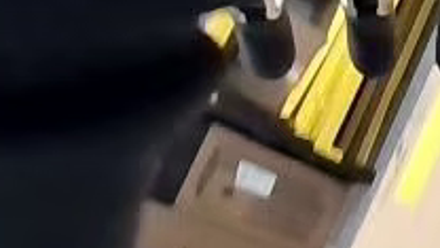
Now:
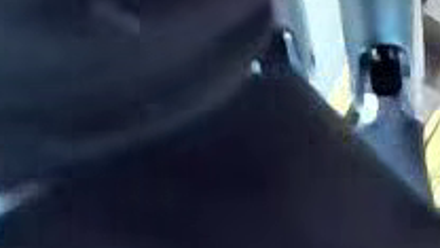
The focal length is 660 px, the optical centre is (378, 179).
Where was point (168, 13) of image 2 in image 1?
on the gripper
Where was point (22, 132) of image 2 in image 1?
on the gripper
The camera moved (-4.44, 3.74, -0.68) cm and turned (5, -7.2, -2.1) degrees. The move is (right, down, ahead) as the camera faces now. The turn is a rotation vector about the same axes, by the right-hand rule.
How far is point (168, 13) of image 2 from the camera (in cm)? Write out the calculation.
Same point in image 1: it moves with the camera, so can't triangulate
Estimated depth ≈ 6.3 cm
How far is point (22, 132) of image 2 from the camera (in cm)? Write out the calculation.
Same point in image 1: it moves with the camera, so can't triangulate
Estimated depth ≈ 6.7 cm
